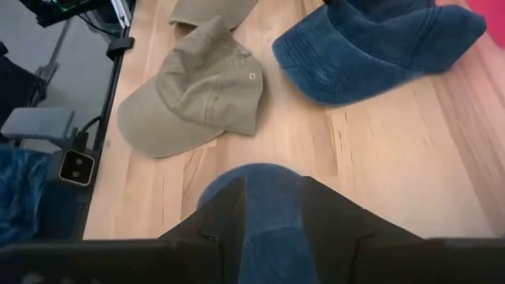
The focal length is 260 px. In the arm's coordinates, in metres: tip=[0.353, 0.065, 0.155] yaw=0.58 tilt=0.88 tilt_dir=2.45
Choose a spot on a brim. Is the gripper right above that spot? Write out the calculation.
Brim: pixel (158, 132)
Going straight down, the gripper lands at: (318, 234)
Offset right in the picture ≈ -0.185 m
Offset up in the picture ≈ 0.127 m
Picture right, in the arm's axes = (cos(yaw), sin(yaw)) = (cos(0.58), sin(0.58)) = (0.836, 0.548)
Picture up, in the arm's axes = (-sin(yaw), cos(yaw)) = (-0.548, 0.836)
Move = offset right × picture right + offset up × picture up = -0.185 × (0.836, 0.548) + 0.127 × (-0.548, 0.836) = (-0.224, 0.005) m
New position = tip + move = (0.353, 0.065) + (-0.224, 0.005) = (0.129, 0.070) m
Length of the move = √((-0.224)² + 0.005²) = 0.224 m
Lined up (within 0.02 m)? 0.224 ≥ 0.02, so no
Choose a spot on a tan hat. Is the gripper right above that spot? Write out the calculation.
Tan hat: pixel (193, 12)
Going straight down, the gripper lands at: (318, 234)
Offset right in the picture ≈ -0.152 m
Offset up in the picture ≈ 0.333 m
Picture right, in the arm's axes = (cos(yaw), sin(yaw)) = (cos(0.58), sin(0.58)) = (0.836, 0.548)
Picture up, in the arm's axes = (-sin(yaw), cos(yaw)) = (-0.548, 0.836)
Move = offset right × picture right + offset up × picture up = -0.152 × (0.836, 0.548) + 0.333 × (-0.548, 0.836) = (-0.310, 0.195) m
New position = tip + move = (0.353, 0.065) + (-0.310, 0.195) = (0.043, 0.260) m
Length of the move = √((-0.310)² + 0.195²) = 0.366 m
Lined up (within 0.02 m)? 0.366 ≥ 0.02, so no
